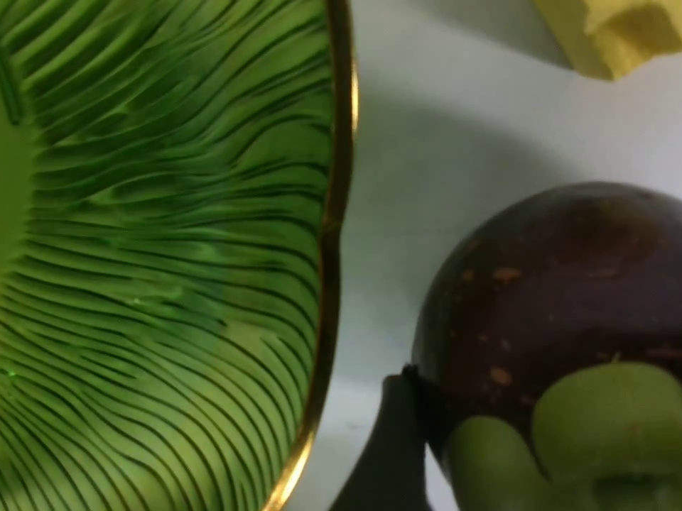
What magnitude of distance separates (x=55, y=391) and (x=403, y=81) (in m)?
0.116

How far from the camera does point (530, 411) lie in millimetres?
95

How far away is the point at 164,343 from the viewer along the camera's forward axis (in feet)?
0.500

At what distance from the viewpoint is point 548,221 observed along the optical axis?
10.3 cm

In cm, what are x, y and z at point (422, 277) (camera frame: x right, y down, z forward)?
(1.9, 0.5, 15.2)

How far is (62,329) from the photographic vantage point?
0.161m

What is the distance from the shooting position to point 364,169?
0.481ft

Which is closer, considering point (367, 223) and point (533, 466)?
point (533, 466)

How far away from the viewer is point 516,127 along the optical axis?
14.0 centimetres

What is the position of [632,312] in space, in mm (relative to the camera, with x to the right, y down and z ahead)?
(41, 8, 91)

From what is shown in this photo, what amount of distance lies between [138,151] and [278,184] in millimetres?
35

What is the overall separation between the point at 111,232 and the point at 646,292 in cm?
11.5

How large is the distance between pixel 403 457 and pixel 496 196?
0.075m

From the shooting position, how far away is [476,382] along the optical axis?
0.329ft

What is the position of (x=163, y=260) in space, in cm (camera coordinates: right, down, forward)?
(-4.1, 0.1, 15.0)

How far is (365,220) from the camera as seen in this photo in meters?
0.150

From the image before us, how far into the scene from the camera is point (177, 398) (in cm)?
15.0

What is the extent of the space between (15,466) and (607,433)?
148 mm

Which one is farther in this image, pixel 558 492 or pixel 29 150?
pixel 29 150

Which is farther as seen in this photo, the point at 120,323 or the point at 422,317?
the point at 120,323

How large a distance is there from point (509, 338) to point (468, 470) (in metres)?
0.022
